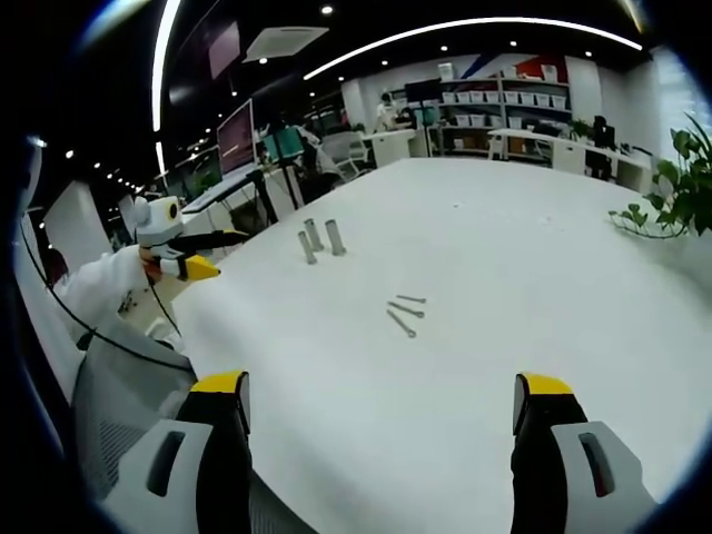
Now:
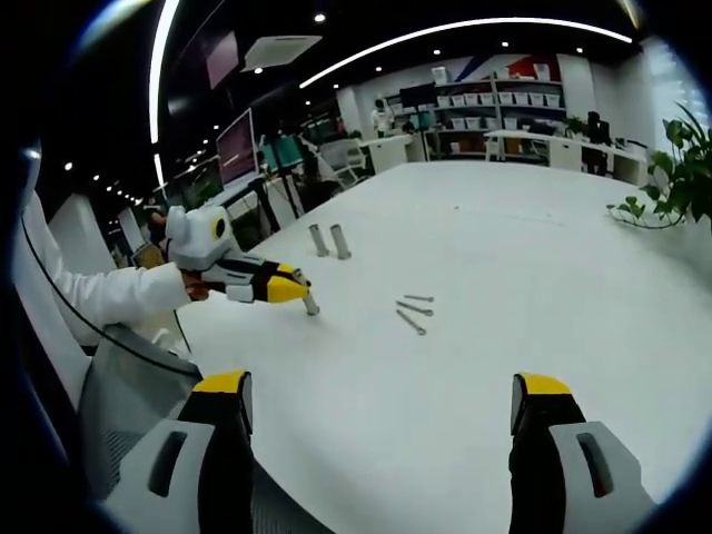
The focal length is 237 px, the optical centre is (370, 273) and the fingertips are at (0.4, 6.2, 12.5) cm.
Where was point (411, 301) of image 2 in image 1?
[403, 302]
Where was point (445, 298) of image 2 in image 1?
[439, 299]
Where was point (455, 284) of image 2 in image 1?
[450, 285]
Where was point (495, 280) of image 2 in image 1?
[491, 283]
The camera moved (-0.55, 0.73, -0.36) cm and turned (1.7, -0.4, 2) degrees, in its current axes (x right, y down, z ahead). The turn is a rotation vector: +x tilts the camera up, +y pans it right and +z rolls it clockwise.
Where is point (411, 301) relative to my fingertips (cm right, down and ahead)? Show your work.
Match in image 1: (403, 302)
Lens distortion: small
With the camera's turn undone = (403, 302) rotated by (-1.7, 0.4, -2) degrees = (406, 308)
Shift in y = 308 - 301 = 7 px, too small to triangulate
Depth ≈ 30.4 cm
Right of the camera = (x - centre x) * depth / focal length = (411 - 370) * 30.4 / 237 = 5.3 cm
Down from the camera = (y - centre y) * depth / focal length = (301 - 273) * 30.4 / 237 = 3.6 cm
Offset = (right, down, depth) - fingertips = (5.3, 3.6, 30.4) - (0.4, 6.2, 12.5) = (4.9, -2.6, 17.9) cm
Between the fingers? no
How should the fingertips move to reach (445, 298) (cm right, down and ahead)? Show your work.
Match in image 1: (439, 299)
Lens distortion: small
With the camera's turn undone = (439, 299) rotated by (-1.7, 0.4, -2) degrees = (442, 304)
Shift in y = 304 - 298 = 6 px, too small to triangulate
Depth ≈ 29.1 cm
Right of the camera ≈ 9.6 cm
Down from the camera ≈ 3.3 cm
Offset = (right, down, depth) - fingertips = (9.6, 3.3, 29.1) - (0.4, 6.2, 12.5) = (9.2, -2.9, 16.6) cm
Between the fingers? no
